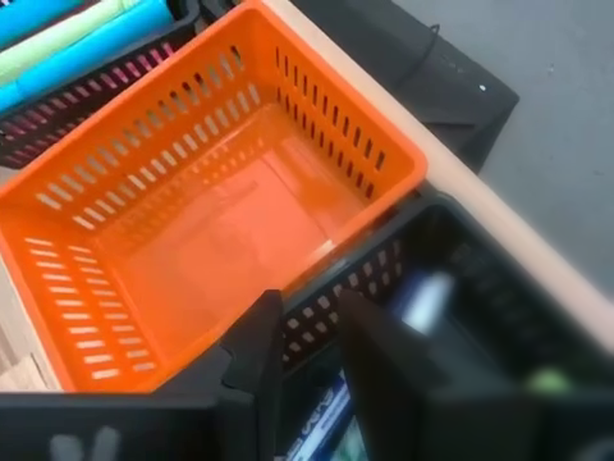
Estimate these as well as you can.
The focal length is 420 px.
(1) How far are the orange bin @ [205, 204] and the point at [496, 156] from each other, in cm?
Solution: approximately 105.8 cm
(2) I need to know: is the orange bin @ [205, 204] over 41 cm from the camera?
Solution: no
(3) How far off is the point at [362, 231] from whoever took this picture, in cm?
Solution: approximately 14.8 cm
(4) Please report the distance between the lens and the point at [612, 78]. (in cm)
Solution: approximately 113.6 cm
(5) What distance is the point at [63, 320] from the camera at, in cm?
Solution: approximately 15.6 cm
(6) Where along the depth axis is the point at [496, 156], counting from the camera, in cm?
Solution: approximately 110.9 cm
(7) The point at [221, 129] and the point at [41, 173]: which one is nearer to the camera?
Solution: the point at [41, 173]
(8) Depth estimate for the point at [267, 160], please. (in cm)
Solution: approximately 21.6 cm
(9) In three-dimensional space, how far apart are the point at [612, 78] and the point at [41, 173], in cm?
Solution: approximately 136.6 cm
